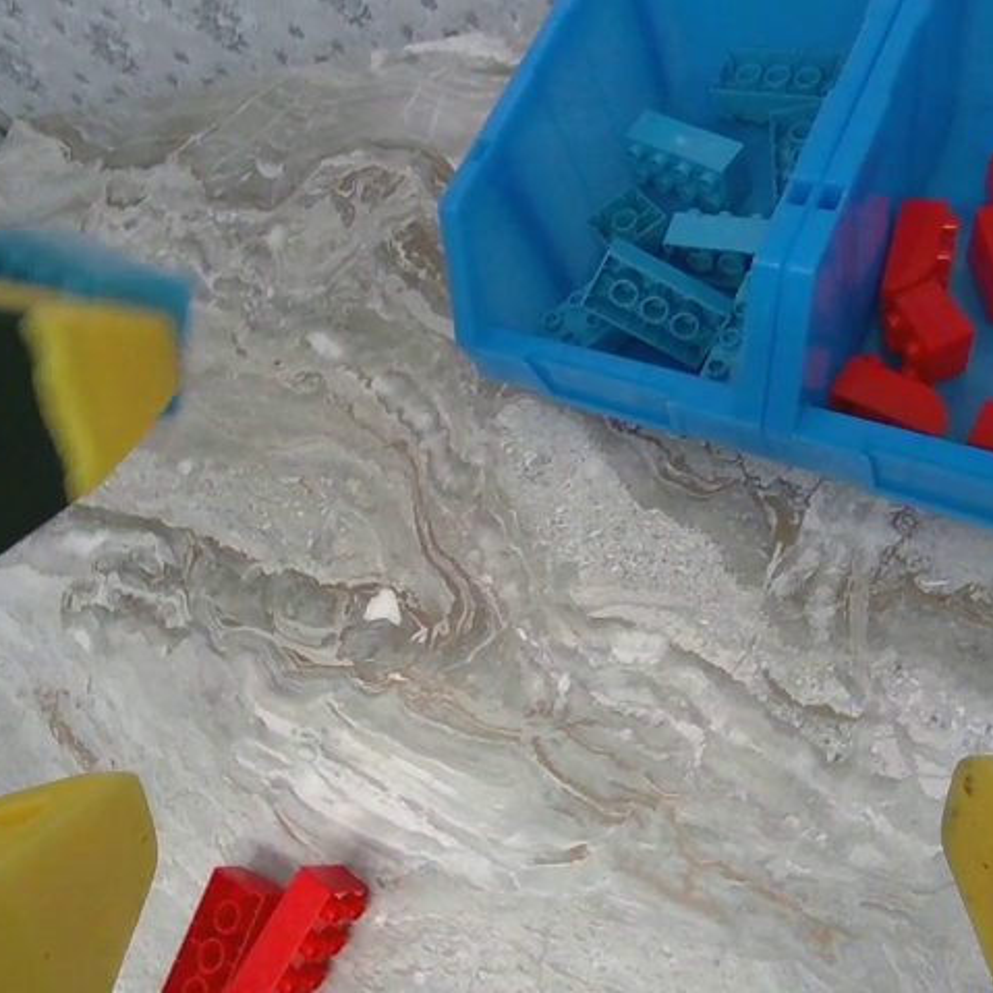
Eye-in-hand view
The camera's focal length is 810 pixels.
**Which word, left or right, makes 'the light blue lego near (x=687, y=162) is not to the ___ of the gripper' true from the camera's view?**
left

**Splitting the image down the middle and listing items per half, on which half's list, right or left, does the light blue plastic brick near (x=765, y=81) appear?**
right

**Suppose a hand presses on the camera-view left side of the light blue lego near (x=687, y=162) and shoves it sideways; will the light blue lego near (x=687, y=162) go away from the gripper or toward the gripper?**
away from the gripper

